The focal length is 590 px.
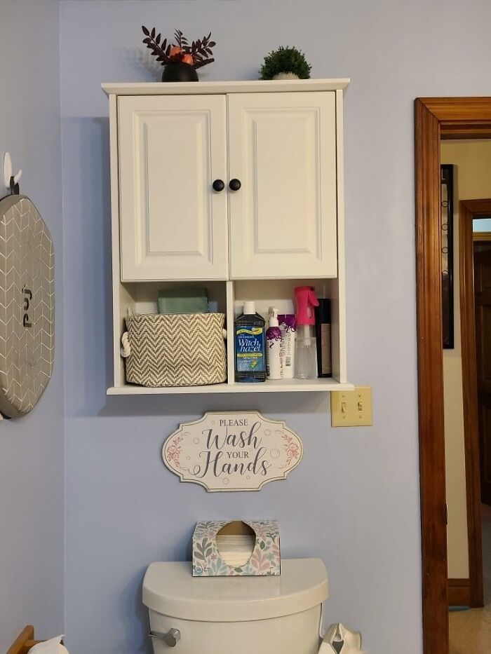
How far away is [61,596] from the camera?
1514 millimetres

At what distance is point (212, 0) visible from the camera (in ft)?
5.07

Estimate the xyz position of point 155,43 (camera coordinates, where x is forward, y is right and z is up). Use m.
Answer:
(1.43, -0.22, 0.69)

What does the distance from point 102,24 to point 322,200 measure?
2.53ft

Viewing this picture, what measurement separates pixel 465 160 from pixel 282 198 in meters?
1.72

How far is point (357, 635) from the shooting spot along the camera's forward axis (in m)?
1.44

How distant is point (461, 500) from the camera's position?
2.68 m

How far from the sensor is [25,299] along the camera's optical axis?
1.21 m

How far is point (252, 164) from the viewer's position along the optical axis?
135cm

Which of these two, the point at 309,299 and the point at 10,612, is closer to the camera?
the point at 10,612

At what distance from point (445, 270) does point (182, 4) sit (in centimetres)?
161

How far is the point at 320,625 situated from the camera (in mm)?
1393

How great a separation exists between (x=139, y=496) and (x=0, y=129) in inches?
36.8

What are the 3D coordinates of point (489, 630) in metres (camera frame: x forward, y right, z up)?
(2.54, 1.04, -1.30)

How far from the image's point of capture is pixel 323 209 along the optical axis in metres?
1.34

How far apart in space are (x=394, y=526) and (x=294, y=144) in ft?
3.27

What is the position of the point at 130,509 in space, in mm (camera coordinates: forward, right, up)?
(1542, -298, -474)

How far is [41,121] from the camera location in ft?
4.57

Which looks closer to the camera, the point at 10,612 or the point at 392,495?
the point at 10,612

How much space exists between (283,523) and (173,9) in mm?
1370
